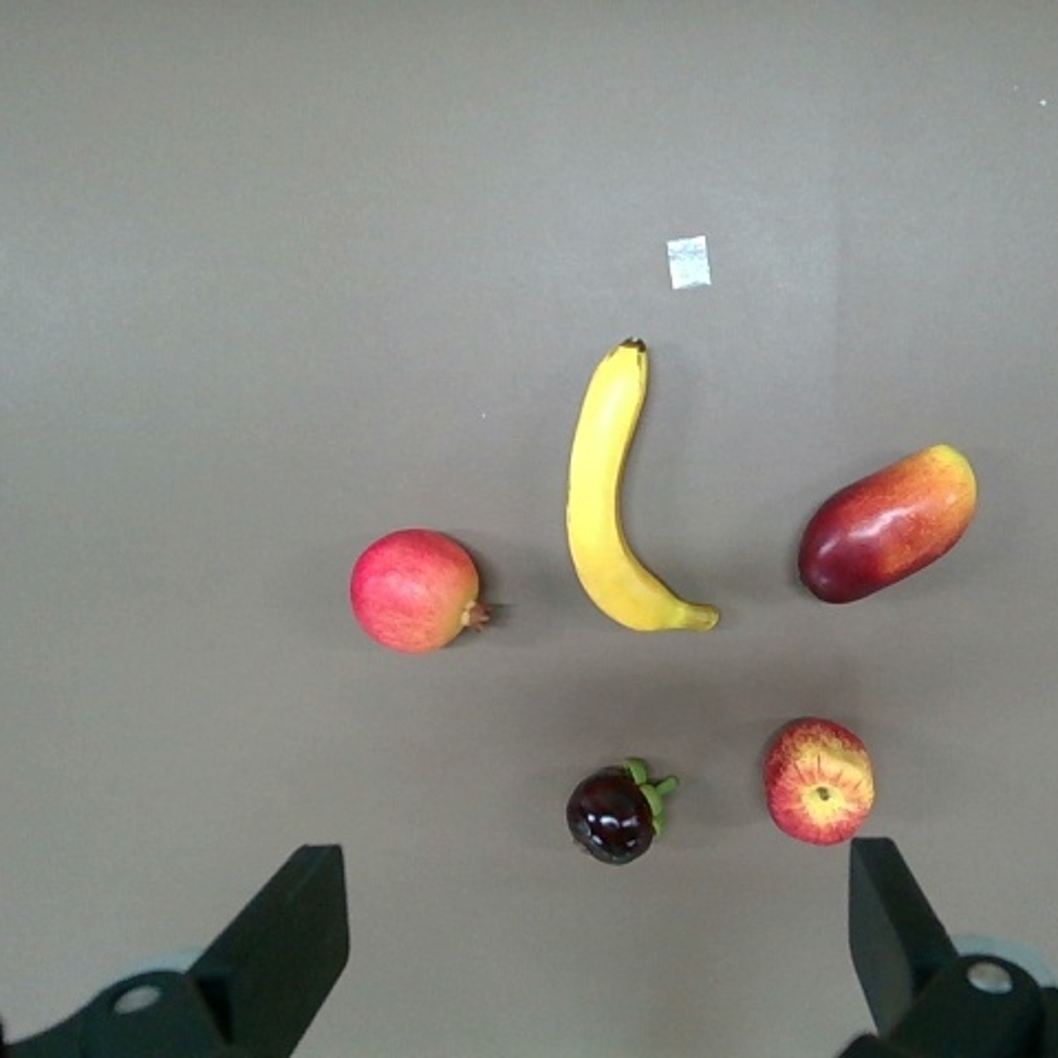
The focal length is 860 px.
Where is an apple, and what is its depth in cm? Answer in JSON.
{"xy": [818, 781], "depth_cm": 52.2}
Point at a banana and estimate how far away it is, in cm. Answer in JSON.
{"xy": [629, 594], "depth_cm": 54.1}
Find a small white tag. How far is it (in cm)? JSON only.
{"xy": [686, 252], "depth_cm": 52.9}
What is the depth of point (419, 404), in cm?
55.7
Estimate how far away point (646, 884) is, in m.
0.610
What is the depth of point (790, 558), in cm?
56.1
